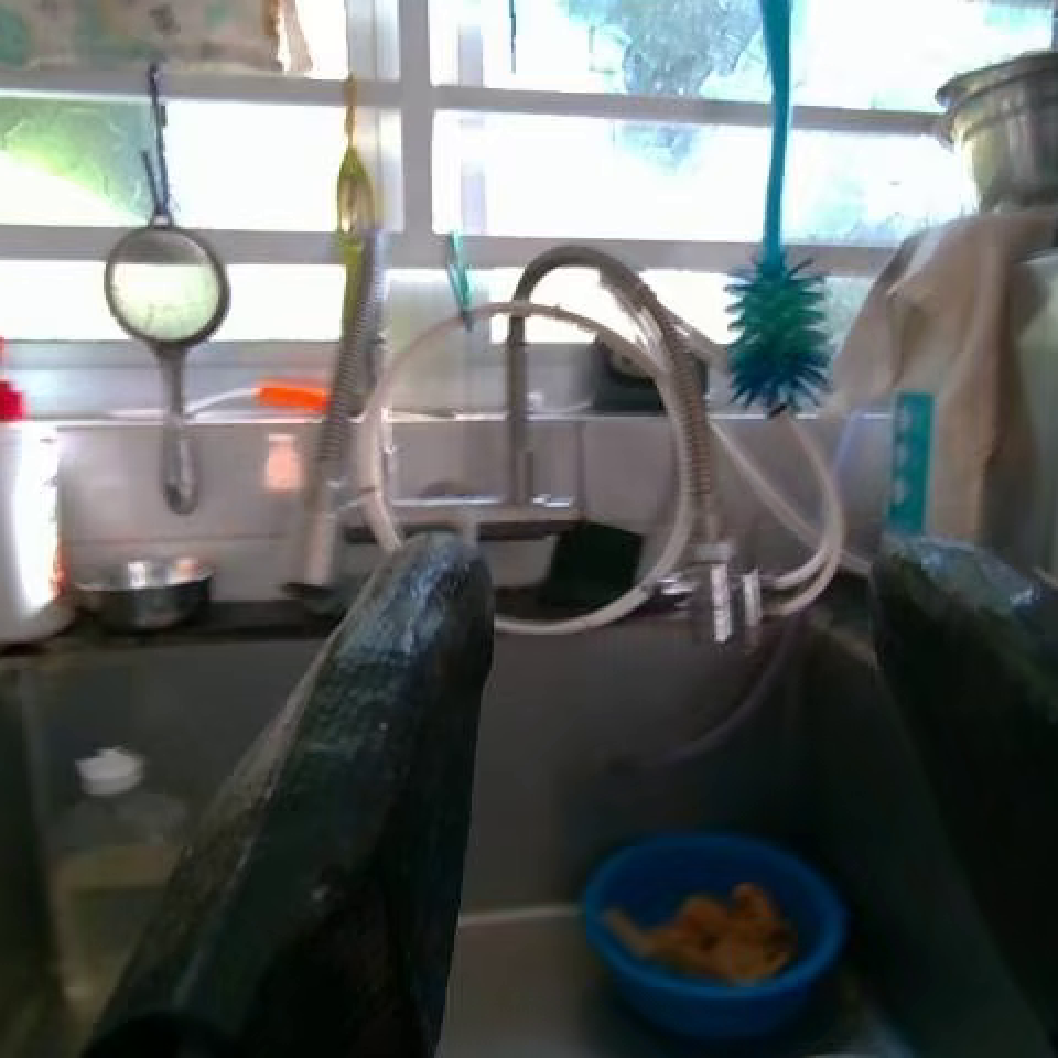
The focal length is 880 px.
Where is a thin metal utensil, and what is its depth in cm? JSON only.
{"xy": [168, 281], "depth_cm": 58.6}
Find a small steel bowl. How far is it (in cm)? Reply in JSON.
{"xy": [148, 594], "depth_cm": 55.3}
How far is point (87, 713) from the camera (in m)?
0.55
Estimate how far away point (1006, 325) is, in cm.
51.9
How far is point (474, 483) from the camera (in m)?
0.62
